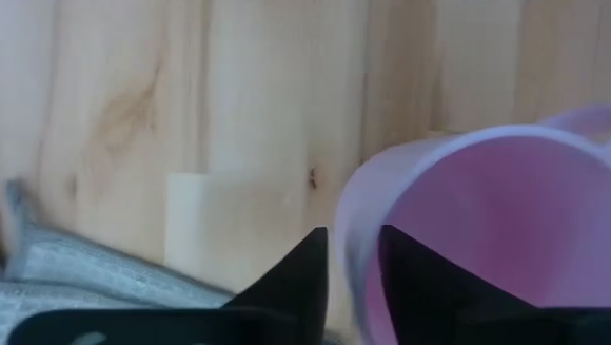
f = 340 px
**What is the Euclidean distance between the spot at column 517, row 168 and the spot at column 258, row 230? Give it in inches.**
Looks like 4.6in.

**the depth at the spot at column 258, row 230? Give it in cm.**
Around 17.2cm.

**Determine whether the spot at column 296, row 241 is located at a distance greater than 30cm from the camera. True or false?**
false

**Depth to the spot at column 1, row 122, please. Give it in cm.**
16.8cm from the camera.

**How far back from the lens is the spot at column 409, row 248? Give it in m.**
Close to 0.084m.

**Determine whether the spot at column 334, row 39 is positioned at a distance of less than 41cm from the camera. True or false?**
true

